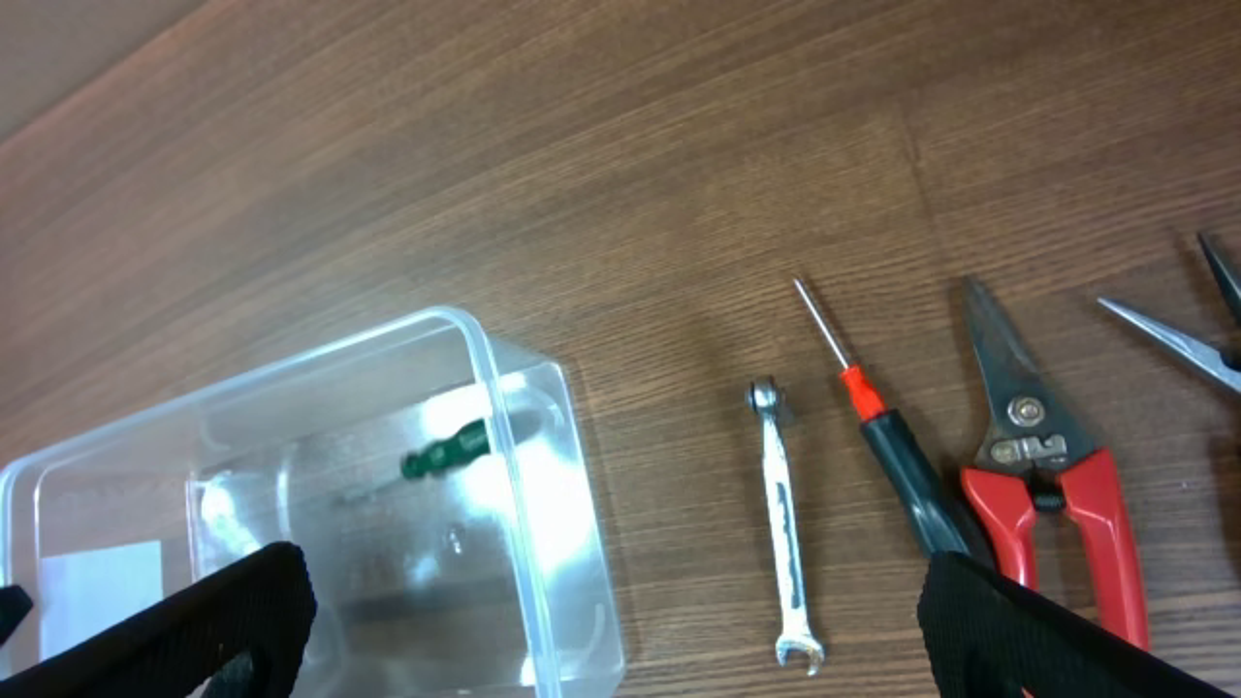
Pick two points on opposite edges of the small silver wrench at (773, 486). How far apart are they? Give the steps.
Actual size ≈ 11.8 cm
Edges: (757, 381), (799, 649)
Size in pixels = √((799 - 757)² + (649 - 381)²) = 271 px
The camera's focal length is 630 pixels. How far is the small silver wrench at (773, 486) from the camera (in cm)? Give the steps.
Depth = focal length · actual size / size in pixels = 630 · 11.8 / 271 = 27.4 cm
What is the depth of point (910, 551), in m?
0.264
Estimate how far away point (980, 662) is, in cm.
8.0
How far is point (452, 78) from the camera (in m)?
0.380
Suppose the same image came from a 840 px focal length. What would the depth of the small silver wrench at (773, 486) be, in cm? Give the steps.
Depth = focal length · actual size / size in pixels = 840 · 11.8 / 271 = 36.6 cm
